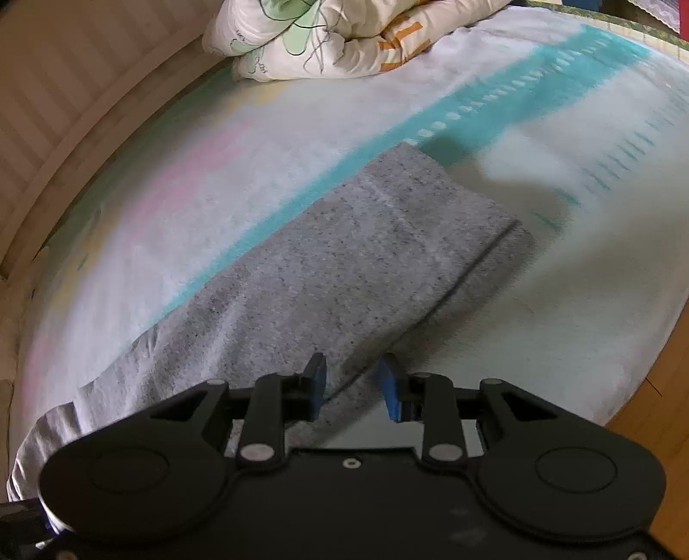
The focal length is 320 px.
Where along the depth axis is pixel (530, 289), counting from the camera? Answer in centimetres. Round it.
19
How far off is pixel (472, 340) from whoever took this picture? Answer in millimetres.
190
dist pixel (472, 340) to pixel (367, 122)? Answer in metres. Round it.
0.31
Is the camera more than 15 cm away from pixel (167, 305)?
Yes.
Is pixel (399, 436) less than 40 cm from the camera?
Yes.
